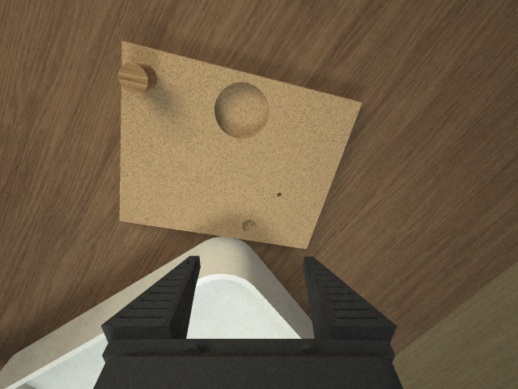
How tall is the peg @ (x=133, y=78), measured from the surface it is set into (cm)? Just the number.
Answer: 2
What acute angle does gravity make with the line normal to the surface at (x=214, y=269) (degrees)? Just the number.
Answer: 90
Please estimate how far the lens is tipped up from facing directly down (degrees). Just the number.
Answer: 26
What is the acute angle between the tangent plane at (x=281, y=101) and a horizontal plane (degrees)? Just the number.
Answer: 0
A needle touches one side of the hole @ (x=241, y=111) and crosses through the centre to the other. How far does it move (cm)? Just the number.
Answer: 4
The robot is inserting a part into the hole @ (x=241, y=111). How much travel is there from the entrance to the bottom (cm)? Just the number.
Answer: 1
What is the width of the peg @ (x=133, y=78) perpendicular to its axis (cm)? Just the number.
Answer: 2
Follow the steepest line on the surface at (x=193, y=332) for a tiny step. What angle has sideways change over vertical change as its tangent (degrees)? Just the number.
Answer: 90
